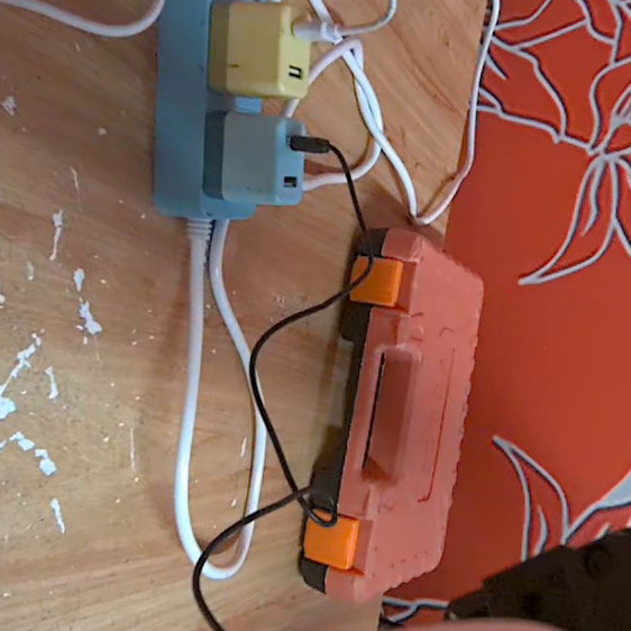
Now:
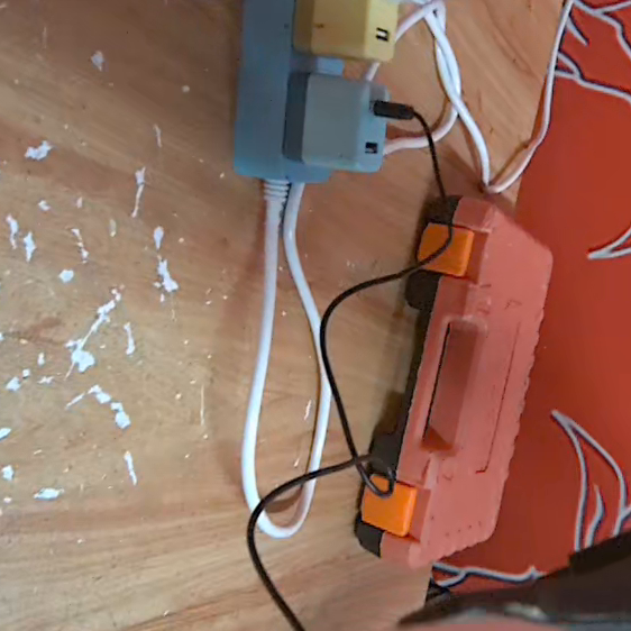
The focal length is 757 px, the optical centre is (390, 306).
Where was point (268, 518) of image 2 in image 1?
[208, 559]
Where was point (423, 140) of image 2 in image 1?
[344, 174]
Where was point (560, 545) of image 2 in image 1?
[506, 569]
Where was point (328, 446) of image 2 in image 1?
[266, 483]
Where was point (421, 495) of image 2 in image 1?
[363, 527]
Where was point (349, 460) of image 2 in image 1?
[289, 496]
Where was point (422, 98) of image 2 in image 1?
[343, 133]
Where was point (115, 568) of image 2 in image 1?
[45, 620]
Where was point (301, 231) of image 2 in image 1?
[227, 268]
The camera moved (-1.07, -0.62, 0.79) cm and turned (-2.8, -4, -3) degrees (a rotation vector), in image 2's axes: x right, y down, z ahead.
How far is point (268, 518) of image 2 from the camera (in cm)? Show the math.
Same point in image 1: (208, 559)
Lens distortion: small, but non-square pixels can throw off triangulation
Depth: about 48.5 cm
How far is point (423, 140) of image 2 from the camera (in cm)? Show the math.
Same point in image 1: (344, 174)
Lens distortion: small, but non-square pixels can throw off triangulation
Depth: about 56.7 cm
